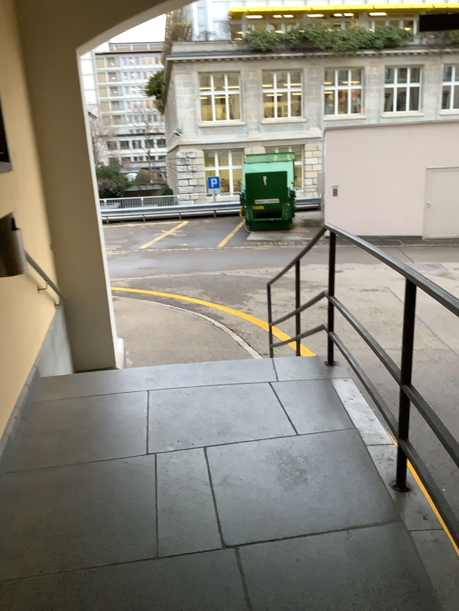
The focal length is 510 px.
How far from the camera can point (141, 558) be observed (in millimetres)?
1833

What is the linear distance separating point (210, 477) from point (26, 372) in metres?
1.24

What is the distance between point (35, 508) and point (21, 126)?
8.64ft

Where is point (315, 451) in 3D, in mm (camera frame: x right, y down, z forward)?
(420, 735, 2453)

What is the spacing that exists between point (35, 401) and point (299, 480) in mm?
1728

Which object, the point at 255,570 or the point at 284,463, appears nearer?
the point at 255,570

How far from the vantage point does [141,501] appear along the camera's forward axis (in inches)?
84.4

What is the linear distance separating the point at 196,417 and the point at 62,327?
1.94 m

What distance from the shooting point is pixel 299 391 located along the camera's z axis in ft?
10.1

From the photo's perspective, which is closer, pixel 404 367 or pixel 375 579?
pixel 375 579

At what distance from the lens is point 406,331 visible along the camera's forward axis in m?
1.94

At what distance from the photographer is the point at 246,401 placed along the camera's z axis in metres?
2.99

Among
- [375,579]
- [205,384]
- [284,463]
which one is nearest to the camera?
[375,579]

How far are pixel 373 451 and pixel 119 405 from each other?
146cm

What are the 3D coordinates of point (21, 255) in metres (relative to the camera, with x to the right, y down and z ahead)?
(-1.12, -0.24, 2.77)

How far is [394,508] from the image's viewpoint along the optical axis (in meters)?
2.04

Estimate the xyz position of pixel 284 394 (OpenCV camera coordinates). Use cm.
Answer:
(34, 57, 306)

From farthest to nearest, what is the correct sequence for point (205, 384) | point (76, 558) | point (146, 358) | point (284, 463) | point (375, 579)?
point (146, 358) → point (205, 384) → point (284, 463) → point (76, 558) → point (375, 579)

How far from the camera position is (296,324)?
3762mm

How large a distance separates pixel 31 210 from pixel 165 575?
9.67ft

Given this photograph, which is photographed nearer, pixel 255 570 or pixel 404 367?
pixel 255 570

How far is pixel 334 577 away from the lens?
172 cm

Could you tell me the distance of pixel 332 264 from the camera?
3152mm
